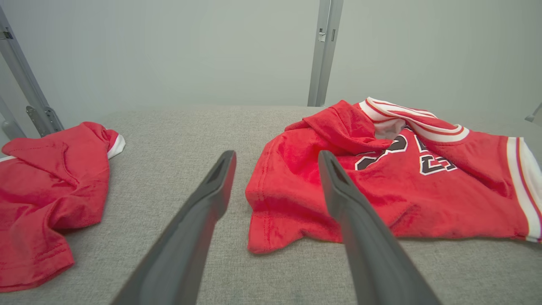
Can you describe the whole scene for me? Two red garments with white trim lie crumpled on a grey surface, one at the left edge and one on the right with dark, white-outlined lettering. Two dark gripper fingers reach in from the bottom of the frame. Behind the surface are pale panels and metal uprights.
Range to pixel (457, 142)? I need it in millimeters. about 255 mm
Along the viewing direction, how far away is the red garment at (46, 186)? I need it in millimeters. about 195 mm
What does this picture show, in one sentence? A gripper's view of red and white clothing lying loosely on a grey surface in front of pale panels.
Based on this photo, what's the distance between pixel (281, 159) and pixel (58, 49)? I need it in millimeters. about 861 mm
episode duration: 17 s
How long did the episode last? The episode lasted 17 seconds.
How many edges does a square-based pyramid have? Eight edges
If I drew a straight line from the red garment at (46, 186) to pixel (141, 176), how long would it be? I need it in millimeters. about 87 mm
